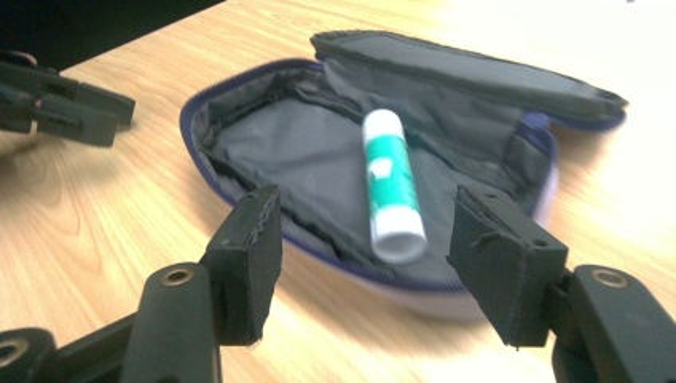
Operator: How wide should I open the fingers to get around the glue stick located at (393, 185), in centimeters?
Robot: 2.4 cm
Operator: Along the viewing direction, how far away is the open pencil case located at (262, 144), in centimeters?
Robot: 24.4 cm
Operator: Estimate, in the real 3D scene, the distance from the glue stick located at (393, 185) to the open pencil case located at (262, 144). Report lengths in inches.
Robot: 4.4 in
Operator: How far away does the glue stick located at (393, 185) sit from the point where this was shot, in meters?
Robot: 0.172 m
